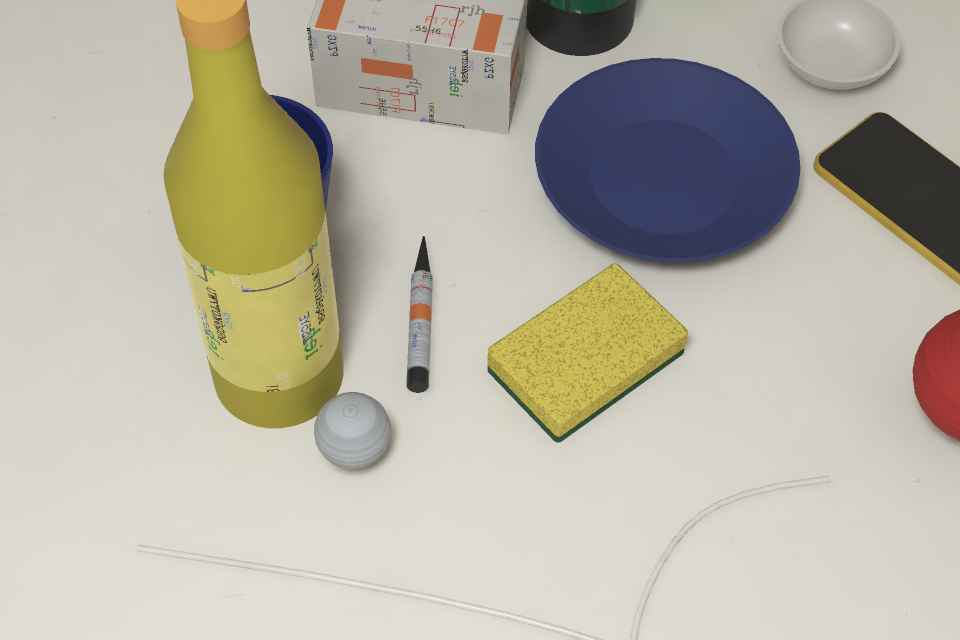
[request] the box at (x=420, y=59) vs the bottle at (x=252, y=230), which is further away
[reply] the box
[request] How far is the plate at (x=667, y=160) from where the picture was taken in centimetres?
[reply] 102.3 cm
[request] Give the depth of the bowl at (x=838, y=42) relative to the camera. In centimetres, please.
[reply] 108.3 cm
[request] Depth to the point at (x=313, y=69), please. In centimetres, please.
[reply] 102.2 cm
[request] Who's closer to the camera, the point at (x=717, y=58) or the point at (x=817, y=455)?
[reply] the point at (x=817, y=455)
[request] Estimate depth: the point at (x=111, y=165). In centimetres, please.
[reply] 102.3 cm
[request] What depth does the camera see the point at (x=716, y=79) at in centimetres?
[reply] 103.9 cm
